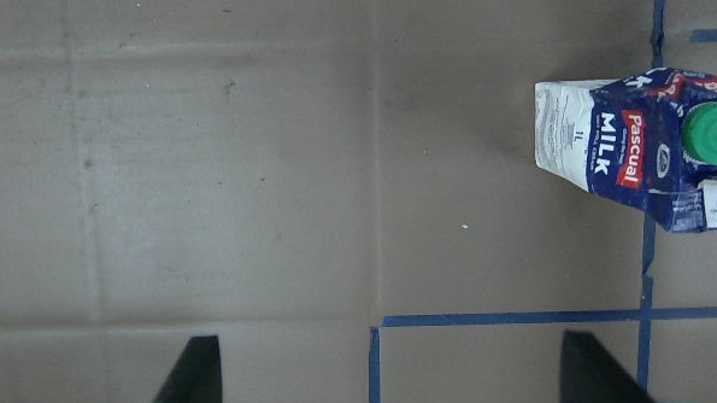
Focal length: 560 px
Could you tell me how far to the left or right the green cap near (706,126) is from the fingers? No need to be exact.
Probably 7 inches right.
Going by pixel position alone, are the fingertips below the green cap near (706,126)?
Yes.
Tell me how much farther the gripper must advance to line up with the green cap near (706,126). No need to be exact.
About 5 inches.
